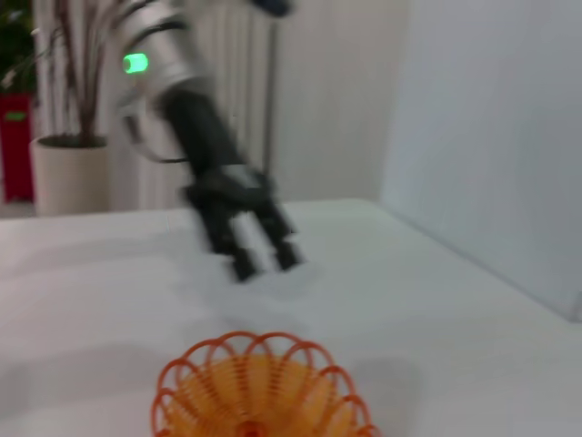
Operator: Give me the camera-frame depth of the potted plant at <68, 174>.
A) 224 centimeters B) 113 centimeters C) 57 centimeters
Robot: A
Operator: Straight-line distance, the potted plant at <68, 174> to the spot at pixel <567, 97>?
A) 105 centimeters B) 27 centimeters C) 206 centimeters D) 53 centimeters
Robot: C
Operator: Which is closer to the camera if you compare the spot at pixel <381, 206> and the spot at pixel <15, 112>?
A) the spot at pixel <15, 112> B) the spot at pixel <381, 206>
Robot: B
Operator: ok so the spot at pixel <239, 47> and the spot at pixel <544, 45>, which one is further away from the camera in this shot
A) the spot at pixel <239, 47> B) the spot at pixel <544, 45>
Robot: A
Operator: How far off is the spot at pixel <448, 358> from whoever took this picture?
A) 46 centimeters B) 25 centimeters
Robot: A
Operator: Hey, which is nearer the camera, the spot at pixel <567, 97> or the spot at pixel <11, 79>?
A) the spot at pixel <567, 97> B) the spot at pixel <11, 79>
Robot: A
